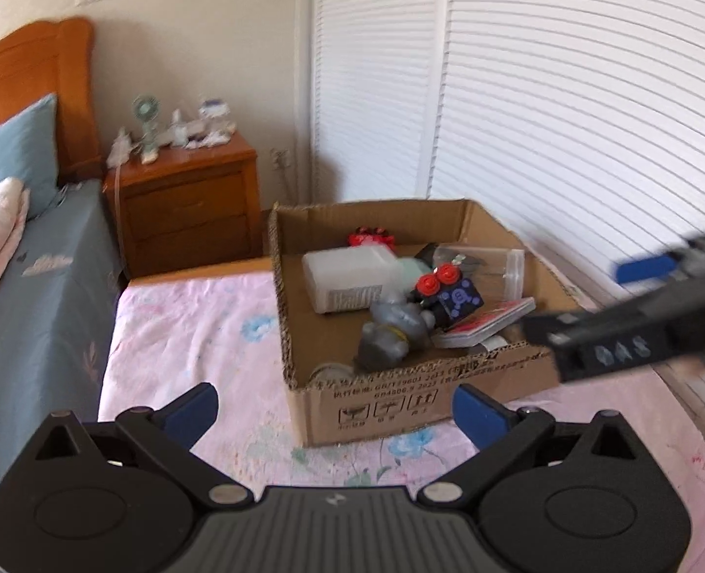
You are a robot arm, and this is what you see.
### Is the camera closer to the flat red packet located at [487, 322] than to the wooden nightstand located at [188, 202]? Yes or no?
yes

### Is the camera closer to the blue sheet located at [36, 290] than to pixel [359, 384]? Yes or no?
no

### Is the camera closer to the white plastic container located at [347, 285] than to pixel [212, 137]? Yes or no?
yes

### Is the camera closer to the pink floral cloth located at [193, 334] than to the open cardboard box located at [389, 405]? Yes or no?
no

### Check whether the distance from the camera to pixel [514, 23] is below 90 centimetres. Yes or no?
yes

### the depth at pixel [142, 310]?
about 34.8 centimetres

